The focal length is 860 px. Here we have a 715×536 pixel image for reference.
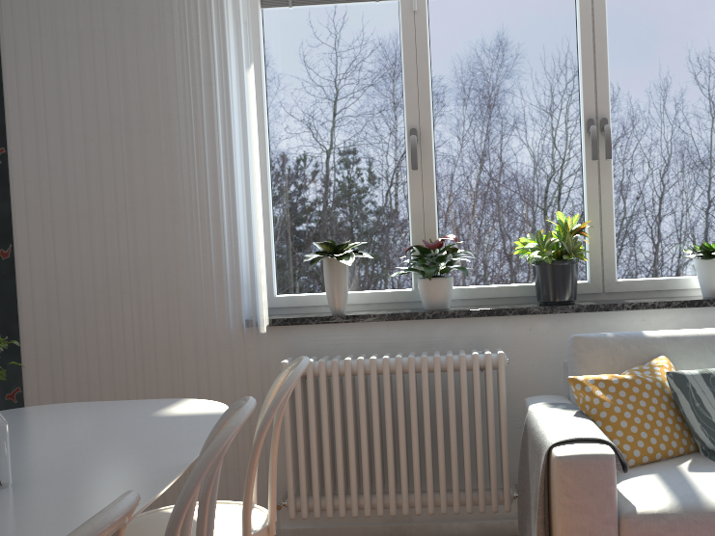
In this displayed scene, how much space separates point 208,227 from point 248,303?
35cm

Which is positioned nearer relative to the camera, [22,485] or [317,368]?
[22,485]

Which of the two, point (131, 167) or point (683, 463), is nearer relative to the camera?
point (683, 463)

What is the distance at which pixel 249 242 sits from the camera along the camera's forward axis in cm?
348

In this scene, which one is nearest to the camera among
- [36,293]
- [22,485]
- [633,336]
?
[22,485]

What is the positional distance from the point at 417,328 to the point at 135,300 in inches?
45.5

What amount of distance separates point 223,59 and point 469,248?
129 cm

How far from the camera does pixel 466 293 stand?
3.68 meters

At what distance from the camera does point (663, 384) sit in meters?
2.84

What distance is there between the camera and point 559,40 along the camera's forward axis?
366cm

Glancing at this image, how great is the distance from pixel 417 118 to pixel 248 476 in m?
2.10

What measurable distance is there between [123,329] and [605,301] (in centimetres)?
199

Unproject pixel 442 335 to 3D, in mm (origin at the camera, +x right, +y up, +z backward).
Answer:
(347, -278, -3478)

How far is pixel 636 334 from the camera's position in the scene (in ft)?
10.2

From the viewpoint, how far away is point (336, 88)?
3762 mm

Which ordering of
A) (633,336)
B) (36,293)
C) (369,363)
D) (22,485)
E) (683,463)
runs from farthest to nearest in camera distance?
(36,293) → (369,363) → (633,336) → (683,463) → (22,485)

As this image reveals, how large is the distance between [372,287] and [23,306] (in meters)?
1.44

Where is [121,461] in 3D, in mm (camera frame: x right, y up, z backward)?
(-483, -396, -1770)

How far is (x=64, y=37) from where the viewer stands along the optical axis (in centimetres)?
354

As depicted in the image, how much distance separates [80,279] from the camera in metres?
3.56

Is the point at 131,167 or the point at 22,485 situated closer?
the point at 22,485

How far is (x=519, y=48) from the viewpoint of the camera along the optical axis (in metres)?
3.68

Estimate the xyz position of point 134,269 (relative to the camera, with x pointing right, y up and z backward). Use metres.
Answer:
(-0.91, -0.01, -3.54)
